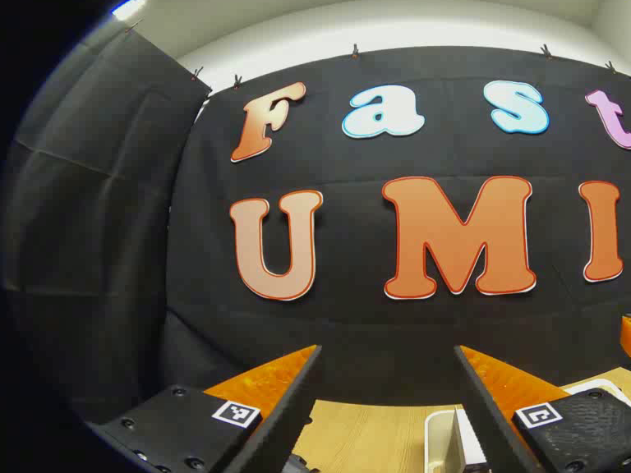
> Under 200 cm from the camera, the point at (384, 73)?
yes
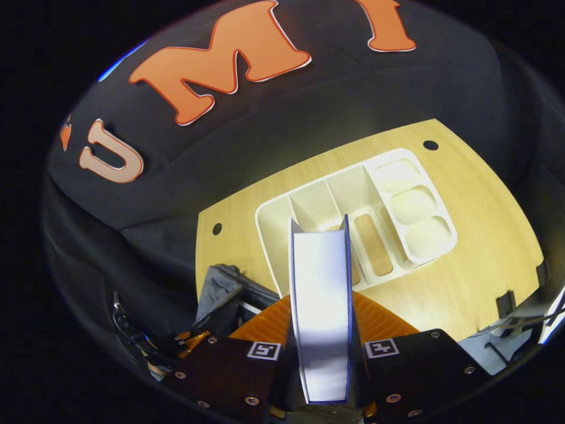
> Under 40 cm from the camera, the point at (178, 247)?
no
